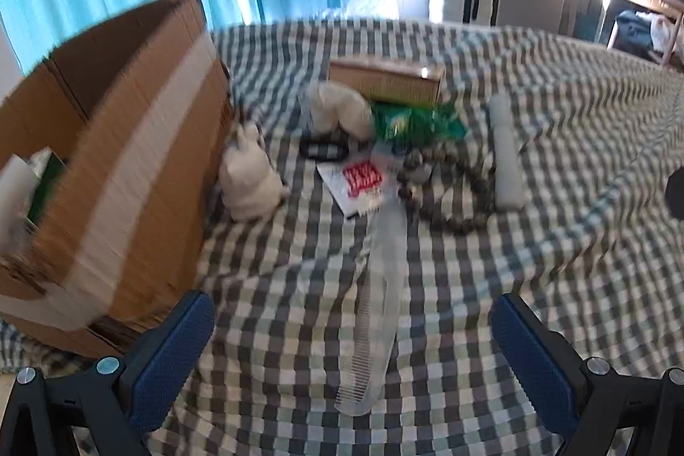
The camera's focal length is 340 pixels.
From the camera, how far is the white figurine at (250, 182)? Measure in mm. The depth is 247 millimetres.
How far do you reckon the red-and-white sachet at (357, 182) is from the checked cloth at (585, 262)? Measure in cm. It's about 20.3 centimetres.
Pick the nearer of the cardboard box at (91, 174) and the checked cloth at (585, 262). The cardboard box, I think.
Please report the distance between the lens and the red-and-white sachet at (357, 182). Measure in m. I'd say 0.284 metres.
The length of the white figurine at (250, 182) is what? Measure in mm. It measures roughly 66 millimetres.
